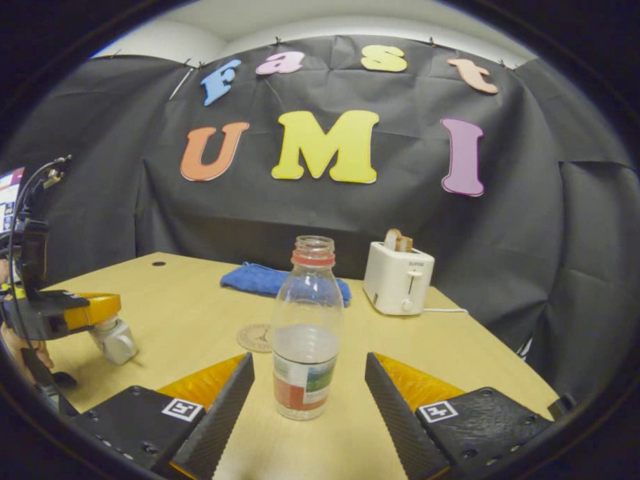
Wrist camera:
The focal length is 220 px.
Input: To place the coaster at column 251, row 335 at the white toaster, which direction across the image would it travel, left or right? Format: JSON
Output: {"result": "right"}
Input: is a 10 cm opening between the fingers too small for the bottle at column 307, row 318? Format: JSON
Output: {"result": false}
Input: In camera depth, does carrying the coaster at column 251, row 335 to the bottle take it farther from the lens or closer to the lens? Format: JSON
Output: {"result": "closer"}
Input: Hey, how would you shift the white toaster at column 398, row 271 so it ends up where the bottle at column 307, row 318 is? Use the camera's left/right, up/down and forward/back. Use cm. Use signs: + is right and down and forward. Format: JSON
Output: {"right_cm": -19.2, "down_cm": 1.8, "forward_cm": -31.6}
